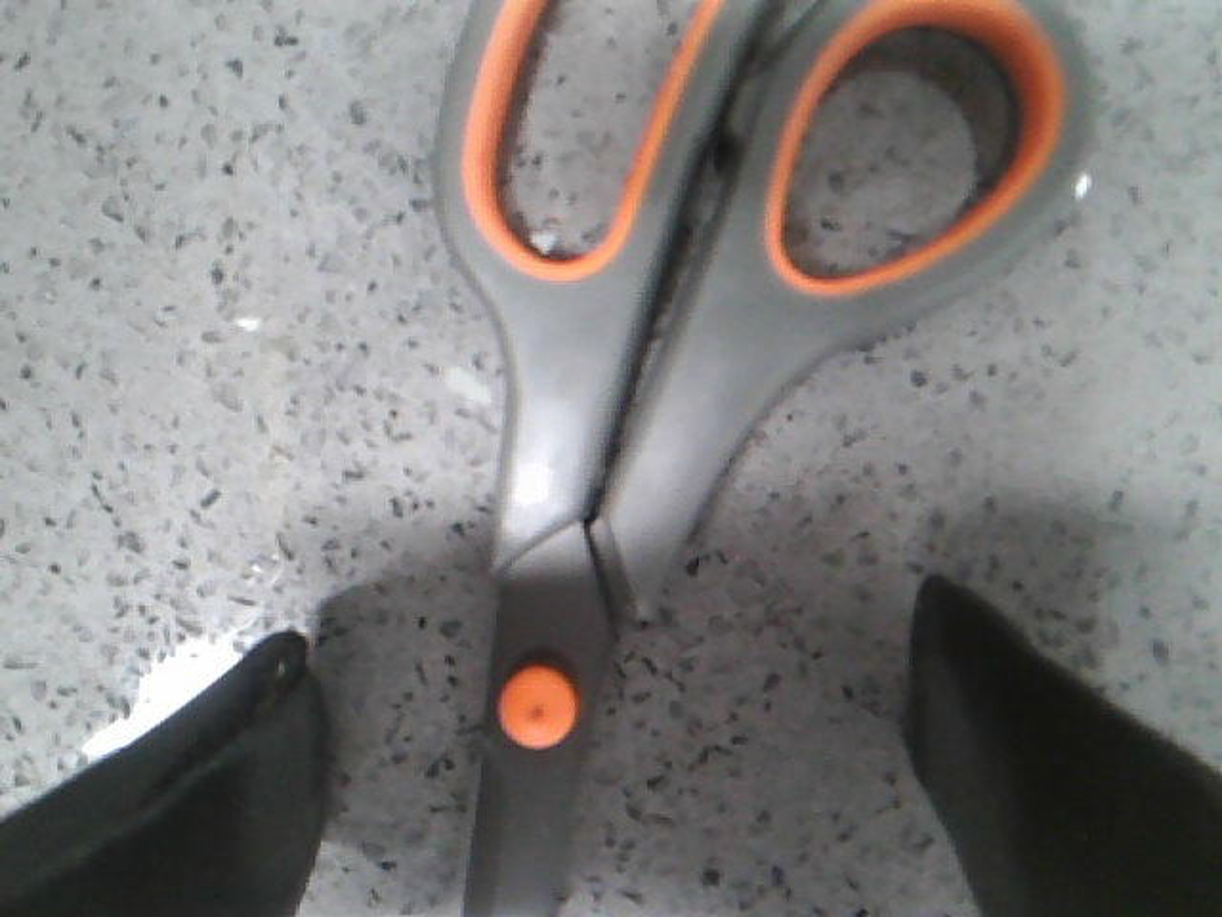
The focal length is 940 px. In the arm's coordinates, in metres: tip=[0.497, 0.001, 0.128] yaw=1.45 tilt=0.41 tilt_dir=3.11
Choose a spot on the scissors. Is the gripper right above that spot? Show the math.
Scissors: pixel (604, 495)
Spot straight below the gripper: (632, 672)
Gap right in the picture: about -0.003 m
Gap up in the picture: about 0.024 m
Picture right, in the arm's axes = (cos(yaw), sin(yaw)) = (cos(1.45), sin(1.45)) = (0.121, 0.993)
Picture up, in the arm's axes = (-sin(yaw), cos(yaw)) = (-0.993, 0.121)
Move = gap right * picture right + gap up * picture up = -0.003 * (0.121, 0.993) + 0.024 * (-0.993, 0.121) = (-0.024, 0.000) m
Goal = tip + move = (0.497, 0.001) + (-0.024, 0.000) = (0.473, 0.001) m
Distance to move = sqrt((-0.024)^2 + 0.000^2) = 0.024 m
Lined up (within 0.02 m)? 0.024 >= 0.02, so no
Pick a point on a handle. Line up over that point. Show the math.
Handle: pixel (757, 323)
Spot straight below the gripper: (632, 672)
Gap right in the picture: about 0.018 m
Gap up in the picture: about 0.045 m
Picture right, in the arm's axes = (cos(yaw), sin(yaw)) = (cos(1.45), sin(1.45)) = (0.121, 0.993)
Picture up, in the arm's axes = (-sin(yaw), cos(yaw)) = (-0.993, 0.121)
Move = gap right * picture right + gap up * picture up = 0.018 * (0.121, 0.993) + 0.045 * (-0.993, 0.121) = (-0.043, 0.023) m
Goal = tip + move = (0.497, 0.001) + (-0.043, 0.023) = (0.454, 0.024) m
Distance to move = sqrt((-0.043)^2 + 0.023^2) = 0.049 m
Already lined up (within 0.02 m)? 0.049 >= 0.02, so no
